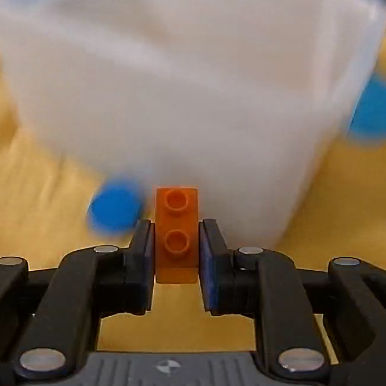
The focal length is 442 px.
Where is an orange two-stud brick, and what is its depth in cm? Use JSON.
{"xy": [176, 234], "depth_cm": 12.3}
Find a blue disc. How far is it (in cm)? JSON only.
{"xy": [116, 208], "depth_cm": 30.1}
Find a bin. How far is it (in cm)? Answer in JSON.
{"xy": [181, 62], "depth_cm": 21.3}
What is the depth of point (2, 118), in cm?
37.3
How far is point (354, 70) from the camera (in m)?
0.217
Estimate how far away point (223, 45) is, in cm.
38.8
